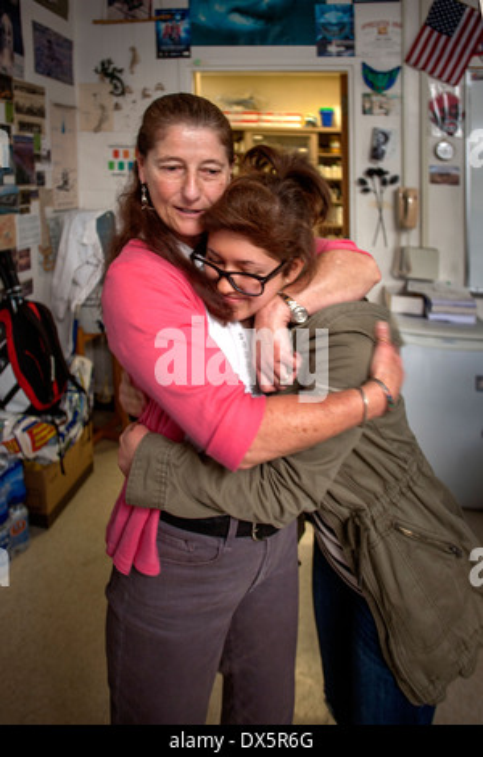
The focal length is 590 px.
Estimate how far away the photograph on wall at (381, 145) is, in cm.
293.9
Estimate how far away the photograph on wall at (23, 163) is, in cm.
263.8
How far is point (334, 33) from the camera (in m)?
2.863
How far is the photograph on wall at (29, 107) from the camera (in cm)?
266.0
